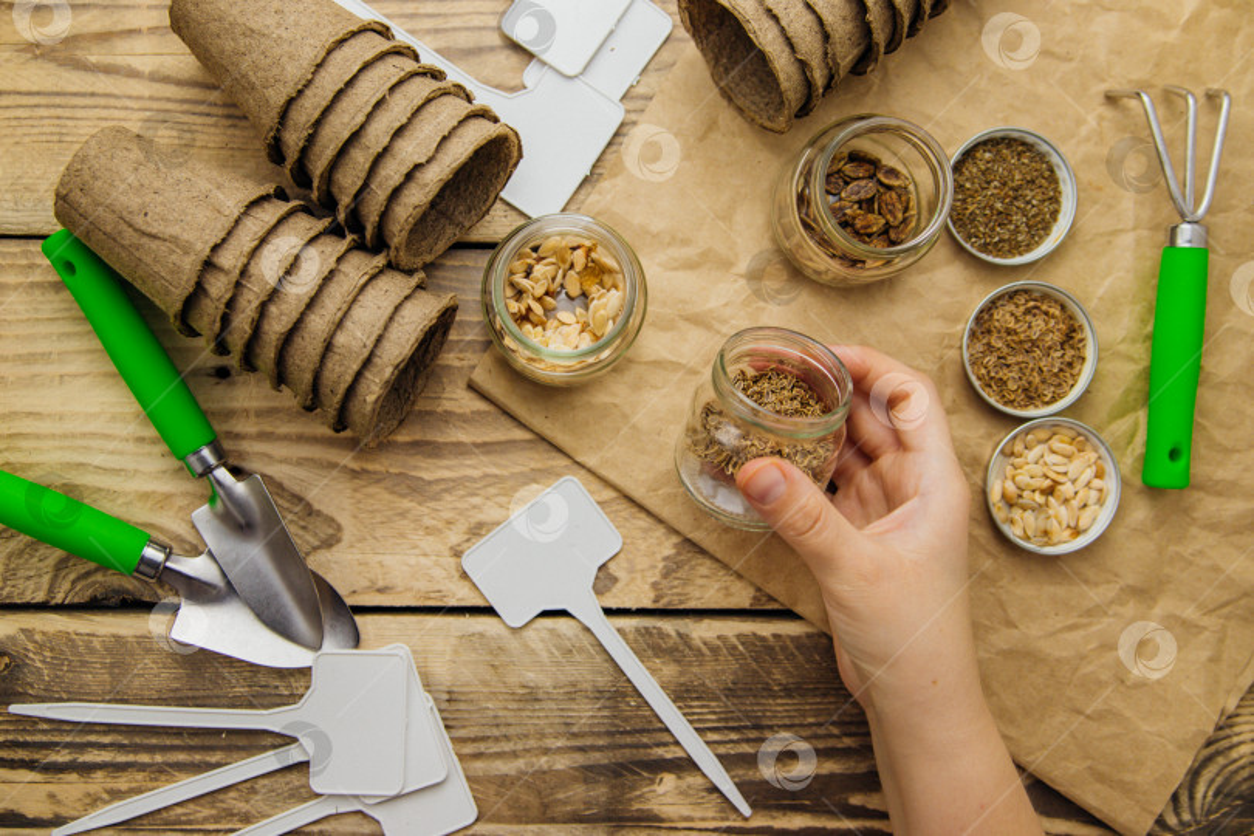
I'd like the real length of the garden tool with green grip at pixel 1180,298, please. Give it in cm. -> 18.2
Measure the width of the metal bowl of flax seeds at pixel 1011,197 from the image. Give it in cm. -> 6.4
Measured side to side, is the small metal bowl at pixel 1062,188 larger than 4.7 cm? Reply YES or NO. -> YES
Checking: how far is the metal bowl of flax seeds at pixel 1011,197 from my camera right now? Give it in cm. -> 46.0
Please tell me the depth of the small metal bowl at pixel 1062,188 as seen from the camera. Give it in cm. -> 46.1
